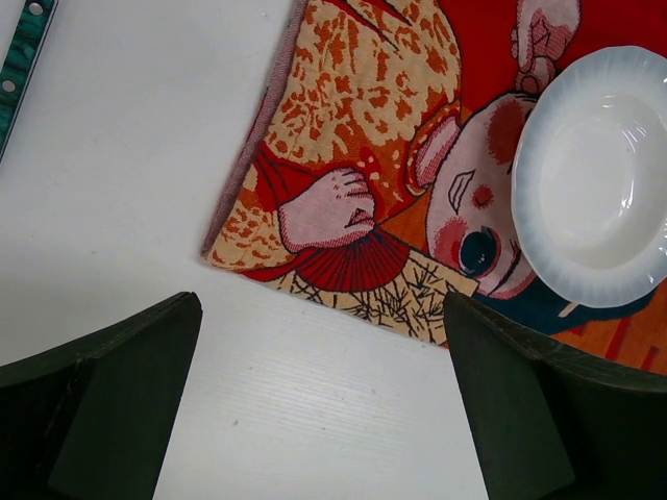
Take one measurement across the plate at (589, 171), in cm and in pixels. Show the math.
True span ≈ 19.6 cm
Edges: (589, 55), (589, 306)
Span in pixels = 306 − 55 = 251 px
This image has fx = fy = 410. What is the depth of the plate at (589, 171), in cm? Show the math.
Depth = focal length × true span / span in pixels = 410 × 19.6 / 251 = 32.0 cm
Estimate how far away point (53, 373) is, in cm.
7.6
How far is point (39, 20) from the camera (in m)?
0.232
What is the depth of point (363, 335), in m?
0.329
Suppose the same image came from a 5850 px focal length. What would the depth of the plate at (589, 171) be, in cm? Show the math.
Depth = focal length × true span / span in pixels = 5850 × 19.6 / 251 = 456.8 cm
